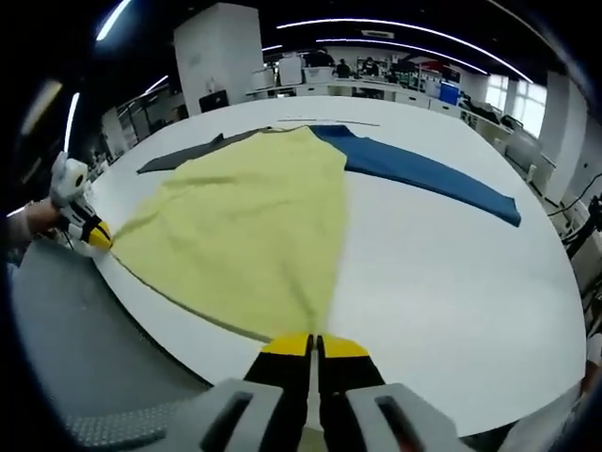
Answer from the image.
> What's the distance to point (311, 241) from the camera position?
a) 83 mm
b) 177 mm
b)
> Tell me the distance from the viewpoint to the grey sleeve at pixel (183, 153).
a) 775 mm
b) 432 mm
b)
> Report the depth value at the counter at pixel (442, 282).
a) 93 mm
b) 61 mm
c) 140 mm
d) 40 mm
c)
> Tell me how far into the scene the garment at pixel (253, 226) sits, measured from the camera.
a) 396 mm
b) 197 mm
b)
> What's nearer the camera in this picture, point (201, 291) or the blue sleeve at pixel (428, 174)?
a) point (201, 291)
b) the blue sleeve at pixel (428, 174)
a)
